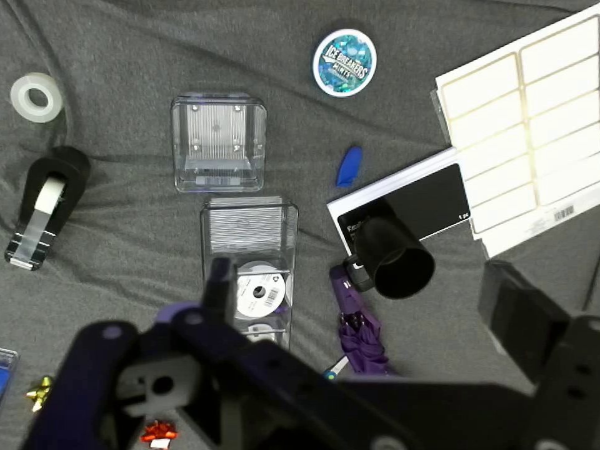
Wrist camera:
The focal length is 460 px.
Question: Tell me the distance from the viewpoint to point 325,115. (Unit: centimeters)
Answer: 60.9 centimeters

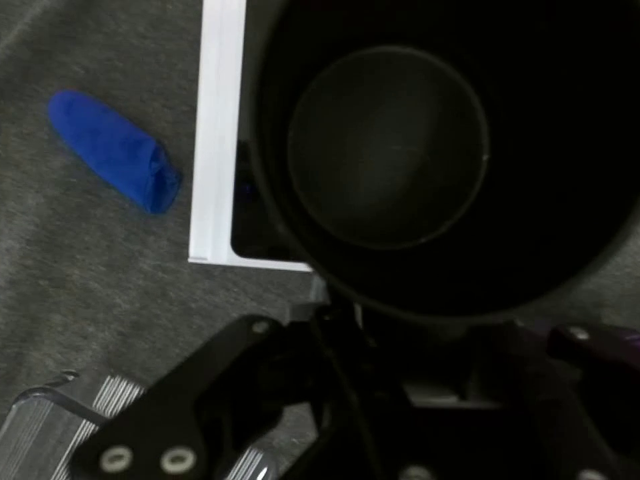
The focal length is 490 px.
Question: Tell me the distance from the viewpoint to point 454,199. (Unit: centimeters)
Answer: 17.8 centimeters

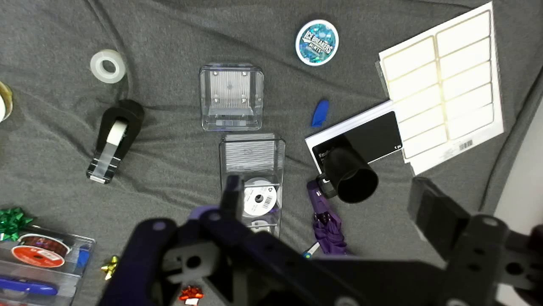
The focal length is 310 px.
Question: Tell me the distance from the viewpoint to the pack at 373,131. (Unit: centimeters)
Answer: 68.1 centimeters

